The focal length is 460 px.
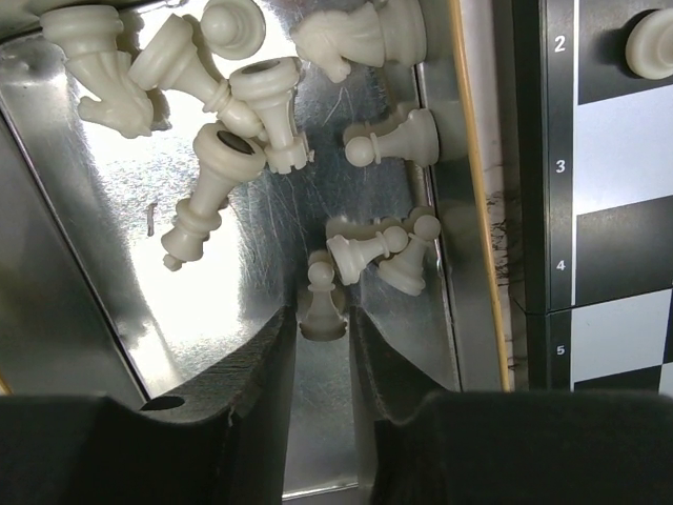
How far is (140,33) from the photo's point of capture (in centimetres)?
11.9

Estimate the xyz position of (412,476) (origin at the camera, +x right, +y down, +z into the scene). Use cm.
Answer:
(0.7, 2.1, 4.3)

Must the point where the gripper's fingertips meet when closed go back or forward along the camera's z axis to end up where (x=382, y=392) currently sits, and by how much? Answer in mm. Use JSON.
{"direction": "back", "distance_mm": 71}

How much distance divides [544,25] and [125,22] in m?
0.105

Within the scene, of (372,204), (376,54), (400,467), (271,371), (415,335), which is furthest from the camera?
(415,335)

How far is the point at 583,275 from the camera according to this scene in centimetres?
14.1

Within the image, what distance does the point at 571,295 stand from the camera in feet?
0.473

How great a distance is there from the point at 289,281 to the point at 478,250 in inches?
2.75

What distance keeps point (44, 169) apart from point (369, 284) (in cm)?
10.5

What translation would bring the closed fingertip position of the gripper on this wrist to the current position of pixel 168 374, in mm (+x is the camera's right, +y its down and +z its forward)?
(-56, 24, 17)

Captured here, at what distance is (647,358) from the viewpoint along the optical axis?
0.513ft

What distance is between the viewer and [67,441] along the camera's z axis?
32 mm

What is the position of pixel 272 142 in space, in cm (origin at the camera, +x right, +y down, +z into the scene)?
(-1.7, -3.0, 12.5)

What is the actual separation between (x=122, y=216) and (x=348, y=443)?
123mm

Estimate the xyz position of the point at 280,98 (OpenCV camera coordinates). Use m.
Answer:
(-0.014, -0.039, 0.117)

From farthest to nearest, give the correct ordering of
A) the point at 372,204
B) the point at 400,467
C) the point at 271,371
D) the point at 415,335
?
1. the point at 415,335
2. the point at 372,204
3. the point at 271,371
4. the point at 400,467

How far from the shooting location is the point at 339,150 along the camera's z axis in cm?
13.7

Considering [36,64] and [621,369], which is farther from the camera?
[621,369]

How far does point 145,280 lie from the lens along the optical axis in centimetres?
15.0

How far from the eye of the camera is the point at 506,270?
0.158 m

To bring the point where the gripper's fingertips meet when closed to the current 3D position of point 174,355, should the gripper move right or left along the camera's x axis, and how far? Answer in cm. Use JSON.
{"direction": "left", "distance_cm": 5.3}

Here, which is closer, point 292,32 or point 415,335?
point 292,32

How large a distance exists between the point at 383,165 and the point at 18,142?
0.343 feet

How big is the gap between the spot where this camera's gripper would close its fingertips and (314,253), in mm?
20

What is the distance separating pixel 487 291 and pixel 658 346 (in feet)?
0.309

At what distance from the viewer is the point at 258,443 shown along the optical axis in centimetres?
7.8

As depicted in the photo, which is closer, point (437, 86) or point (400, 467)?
point (400, 467)
